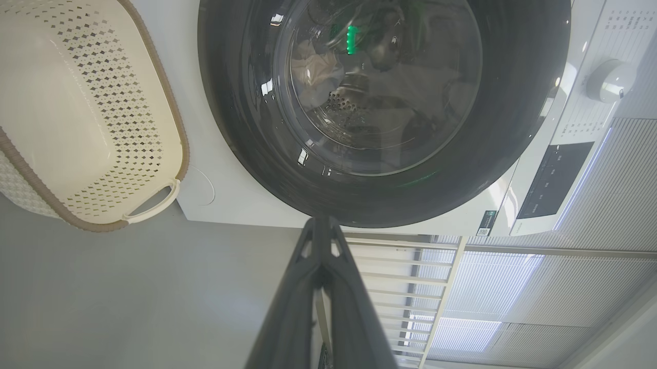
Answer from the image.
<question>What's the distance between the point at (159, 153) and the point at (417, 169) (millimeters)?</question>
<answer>About 427mm apart.</answer>
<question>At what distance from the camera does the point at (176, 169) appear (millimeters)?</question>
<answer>Close to 417mm.</answer>
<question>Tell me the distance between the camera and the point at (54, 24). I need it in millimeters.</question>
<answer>303mm.</answer>
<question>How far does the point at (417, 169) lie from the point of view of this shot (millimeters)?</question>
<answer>Estimated at 396mm.</answer>
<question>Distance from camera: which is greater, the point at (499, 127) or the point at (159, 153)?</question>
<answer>The farther one is the point at (159, 153).</answer>
